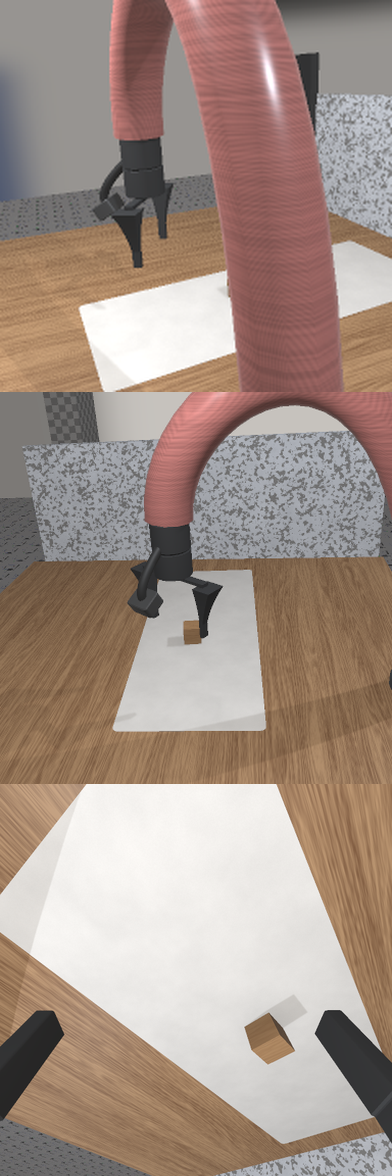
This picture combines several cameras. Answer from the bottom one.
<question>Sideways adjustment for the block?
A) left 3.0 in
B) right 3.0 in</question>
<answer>B</answer>
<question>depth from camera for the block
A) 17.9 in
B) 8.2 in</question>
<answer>B</answer>
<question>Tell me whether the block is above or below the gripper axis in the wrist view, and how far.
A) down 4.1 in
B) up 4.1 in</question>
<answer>A</answer>
